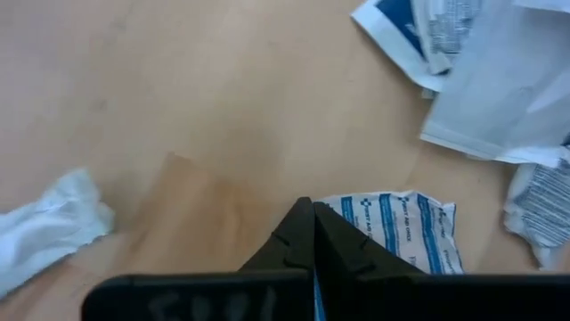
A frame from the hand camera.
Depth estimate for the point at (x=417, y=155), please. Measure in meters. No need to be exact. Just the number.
0.10
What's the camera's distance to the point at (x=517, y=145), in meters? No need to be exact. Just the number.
0.10
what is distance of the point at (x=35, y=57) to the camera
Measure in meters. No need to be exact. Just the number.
0.08
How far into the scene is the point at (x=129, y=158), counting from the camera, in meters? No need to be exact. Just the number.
0.08
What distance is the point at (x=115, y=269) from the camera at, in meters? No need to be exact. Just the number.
0.08
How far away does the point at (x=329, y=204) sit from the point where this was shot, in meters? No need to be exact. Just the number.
0.09
